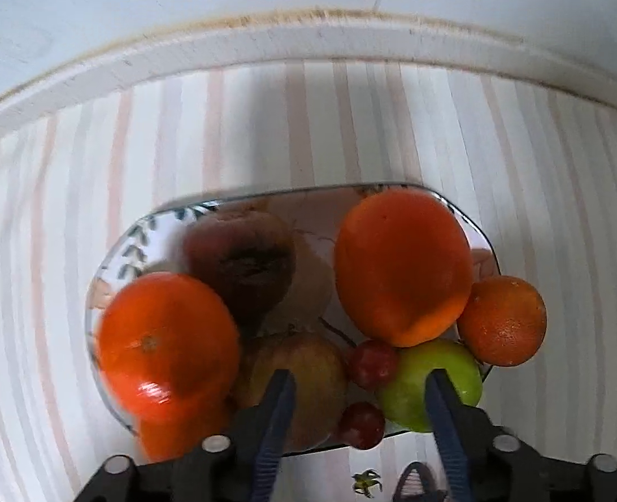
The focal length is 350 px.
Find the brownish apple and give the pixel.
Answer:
[303,382]

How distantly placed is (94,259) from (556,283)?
0.37 meters

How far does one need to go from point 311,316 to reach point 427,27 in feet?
0.78

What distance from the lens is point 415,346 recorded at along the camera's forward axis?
17.3cm

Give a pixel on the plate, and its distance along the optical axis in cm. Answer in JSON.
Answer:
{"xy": [120, 265], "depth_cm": 19.9}

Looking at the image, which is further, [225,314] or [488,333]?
[488,333]

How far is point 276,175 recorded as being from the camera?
0.24 m

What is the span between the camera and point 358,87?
0.835 ft

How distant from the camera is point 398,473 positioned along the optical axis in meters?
0.21

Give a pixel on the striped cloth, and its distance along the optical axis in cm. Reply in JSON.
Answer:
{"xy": [581, 220], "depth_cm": 25.0}

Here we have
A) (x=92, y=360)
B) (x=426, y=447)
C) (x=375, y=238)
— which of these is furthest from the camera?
(x=426, y=447)

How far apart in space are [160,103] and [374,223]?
202 millimetres

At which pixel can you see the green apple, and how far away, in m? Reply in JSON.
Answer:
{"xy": [410, 393], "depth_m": 0.162}

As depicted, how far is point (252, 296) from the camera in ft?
0.53

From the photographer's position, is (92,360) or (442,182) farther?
(442,182)

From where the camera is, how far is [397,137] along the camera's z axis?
0.25 m

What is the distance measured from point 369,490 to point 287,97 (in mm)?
299

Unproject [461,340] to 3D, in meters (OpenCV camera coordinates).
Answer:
(0.086, 0.050, 0.178)

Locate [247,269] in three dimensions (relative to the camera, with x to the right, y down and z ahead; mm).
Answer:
(-28, 8, 160)

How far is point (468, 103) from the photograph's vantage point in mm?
260

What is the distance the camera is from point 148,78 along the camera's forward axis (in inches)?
9.51
